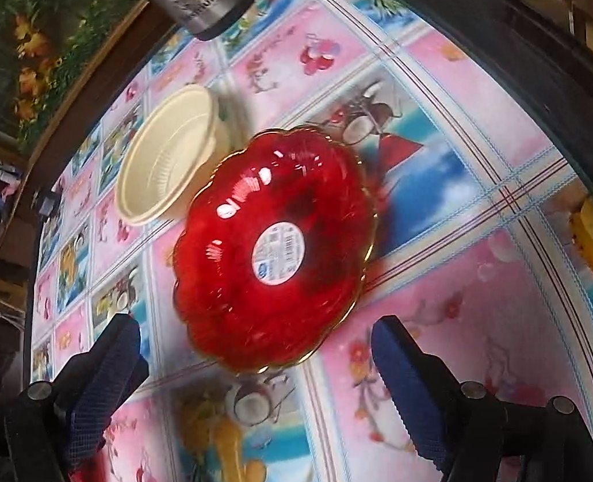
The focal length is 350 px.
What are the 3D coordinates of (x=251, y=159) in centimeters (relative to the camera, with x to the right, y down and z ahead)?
(-3.2, -5.9, 25.1)

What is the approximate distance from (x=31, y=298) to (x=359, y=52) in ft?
2.433

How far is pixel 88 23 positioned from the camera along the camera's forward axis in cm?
97.8

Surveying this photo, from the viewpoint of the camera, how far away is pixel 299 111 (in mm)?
272

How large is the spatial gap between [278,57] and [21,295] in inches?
98.14

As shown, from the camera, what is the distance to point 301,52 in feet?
0.974

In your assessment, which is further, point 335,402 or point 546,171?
point 335,402

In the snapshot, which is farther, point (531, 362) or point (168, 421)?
point (168, 421)

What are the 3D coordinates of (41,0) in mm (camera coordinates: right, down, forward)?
(-886, -863, 792)

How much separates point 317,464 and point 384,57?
27.7cm

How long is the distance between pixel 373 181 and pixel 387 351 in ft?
0.433

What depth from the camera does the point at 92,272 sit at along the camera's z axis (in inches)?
16.35

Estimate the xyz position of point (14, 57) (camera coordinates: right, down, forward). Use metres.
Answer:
(-1.093, -0.724, 0.919)

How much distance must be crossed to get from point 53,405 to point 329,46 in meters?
0.312

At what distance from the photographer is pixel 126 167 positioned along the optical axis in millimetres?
339

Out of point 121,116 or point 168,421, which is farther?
point 121,116

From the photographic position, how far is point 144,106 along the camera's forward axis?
48.2cm

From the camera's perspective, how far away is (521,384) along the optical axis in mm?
131

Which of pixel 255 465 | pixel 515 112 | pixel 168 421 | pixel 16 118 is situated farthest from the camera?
pixel 16 118

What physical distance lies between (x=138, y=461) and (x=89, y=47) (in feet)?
4.516

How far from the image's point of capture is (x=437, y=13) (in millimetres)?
217

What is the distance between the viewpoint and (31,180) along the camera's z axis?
4.293 feet

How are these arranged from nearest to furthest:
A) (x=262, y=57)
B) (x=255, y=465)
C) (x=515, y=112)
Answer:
(x=515, y=112) < (x=255, y=465) < (x=262, y=57)
